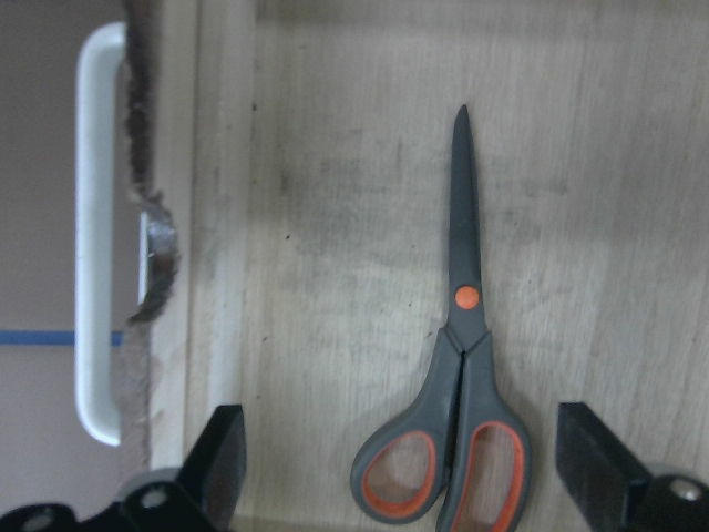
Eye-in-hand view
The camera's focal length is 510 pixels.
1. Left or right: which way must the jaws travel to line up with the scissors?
right
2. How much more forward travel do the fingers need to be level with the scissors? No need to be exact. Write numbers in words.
two inches
